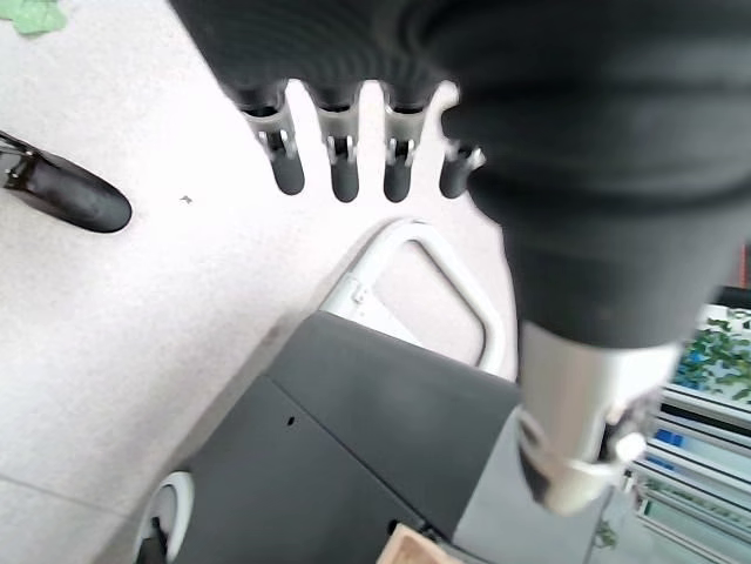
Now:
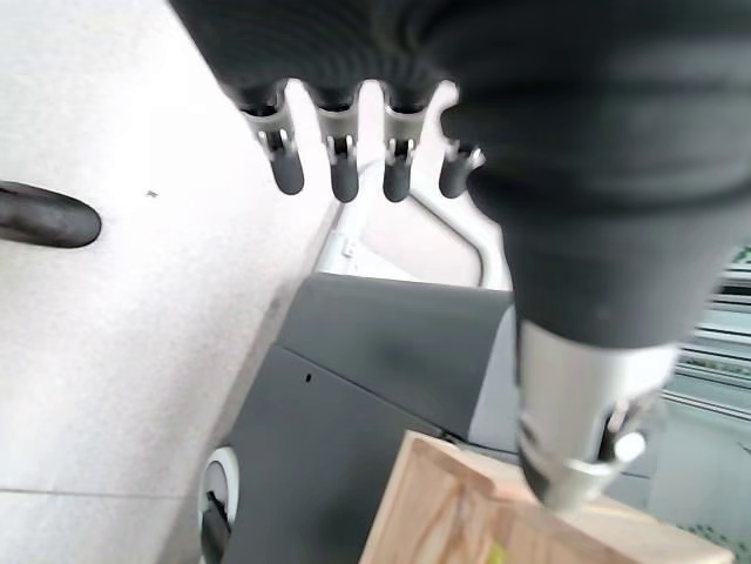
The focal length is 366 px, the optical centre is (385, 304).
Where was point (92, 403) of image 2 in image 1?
[63, 392]
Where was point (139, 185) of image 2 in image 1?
[177, 187]
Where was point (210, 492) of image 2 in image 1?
[156, 519]
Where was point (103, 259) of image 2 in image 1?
[122, 249]
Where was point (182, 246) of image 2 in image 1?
[202, 255]
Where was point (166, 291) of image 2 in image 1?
[173, 295]
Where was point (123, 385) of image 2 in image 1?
[101, 381]
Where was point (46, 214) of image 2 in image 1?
[82, 194]
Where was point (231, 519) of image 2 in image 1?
[171, 556]
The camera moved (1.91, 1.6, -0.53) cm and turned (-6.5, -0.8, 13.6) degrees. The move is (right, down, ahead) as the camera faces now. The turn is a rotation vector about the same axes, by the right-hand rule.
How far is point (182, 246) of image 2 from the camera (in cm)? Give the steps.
Same point in image 1: (202, 255)
Lens distortion: small
With the camera's turn undone = (202, 255) rotated by (6.5, 0.8, -13.6) degrees = (194, 257)
Disparity in x = 194 − 182 = 12 px
Pixels from centre = 194 − 385 = -191 px
Depth = (focal length × move right − pixels from centre × move ahead) / disparity = (366 × 1.91 − (-191) × (-0.53)) / 12 = (699.06 − 101.23) / 12 = 597.83 / 12 = 49.8 cm
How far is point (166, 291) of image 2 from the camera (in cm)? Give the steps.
Same point in image 1: (173, 295)
Lens distortion: small
With the camera's turn undone = (173, 295) rotated by (6.5, 0.8, -13.6) degrees = (178, 303)
Disparity in x = 178 − 166 = 12 px
Pixels from centre = 178 − 385 = -207 px
Depth = (focal length × move right − pixels from centre × move ahead) / disparity = (366 × 1.91 − (-207) × (-0.53)) / 12 = (699.06 − 109.71) / 12 = 589.35 / 12 = 49.1 cm
